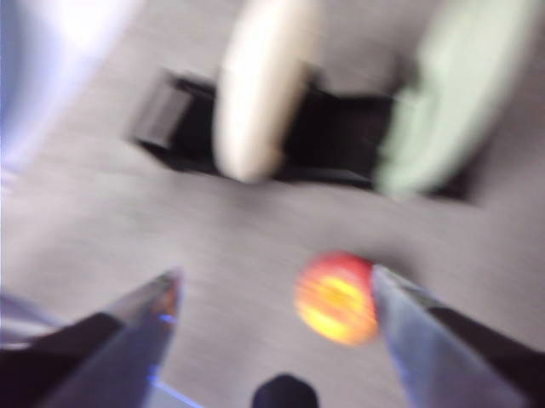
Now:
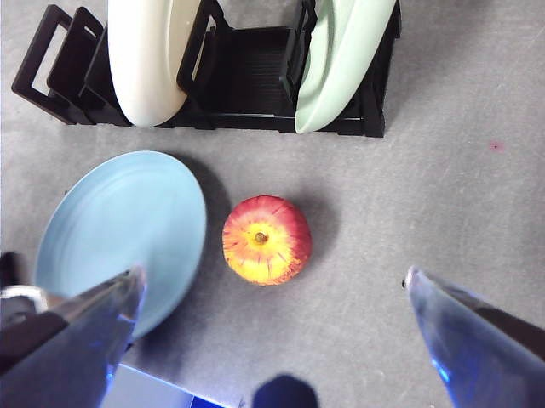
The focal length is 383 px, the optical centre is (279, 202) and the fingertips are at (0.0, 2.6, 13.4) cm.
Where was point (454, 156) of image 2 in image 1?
out of view
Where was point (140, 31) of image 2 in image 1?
[254, 105]
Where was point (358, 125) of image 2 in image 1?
[454, 191]
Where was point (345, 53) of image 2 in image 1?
[451, 127]
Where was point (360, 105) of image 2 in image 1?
[457, 174]
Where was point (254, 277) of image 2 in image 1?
[327, 332]
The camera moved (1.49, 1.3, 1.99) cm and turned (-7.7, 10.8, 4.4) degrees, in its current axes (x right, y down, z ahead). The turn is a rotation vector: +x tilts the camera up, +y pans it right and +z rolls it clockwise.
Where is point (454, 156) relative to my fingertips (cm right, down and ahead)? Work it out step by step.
In image 1: out of view, so can't triangulate
Estimated depth ≈ 31.9 cm
Right of the camera = (x - centre x) · depth / focal length = (454 - 279) · 31.9 / 383 = 14.6 cm
Down from the camera = (y - centre y) · depth / focal length = (156 - 202) · 31.9 / 383 = -3.8 cm
From the fingertips = (right, down, depth) - fingertips = (14.6, -3.8, 31.9) - (0.0, 2.6, 13.4) = (14.6, -6.4, 18.5) cm
Between the fingers? no
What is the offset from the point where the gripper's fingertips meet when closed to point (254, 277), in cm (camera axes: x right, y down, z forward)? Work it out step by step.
In image 1: (327, 332)
Lens distortion: small
Corrected for the turn = (327, 332) rotated by (7.7, -10.8, -4.4) degrees = (262, 275)
Disparity in x = 262 - 254 = 8 px, too small to triangulate
Estimated depth ≈ 28.5 cm
Right of the camera = (x - centre x) · depth / focal length = (254 - 279) · 28.5 / 383 = -1.9 cm
Down from the camera = (y - centre y) · depth / focal length = (277 - 202) · 28.5 / 383 = 5.6 cm
From the fingertips = (right, down, depth) - fingertips = (-1.9, 5.6, 28.5) - (0.0, 2.6, 13.4) = (-1.9, 3.0, 15.1) cm
Between the fingers? no
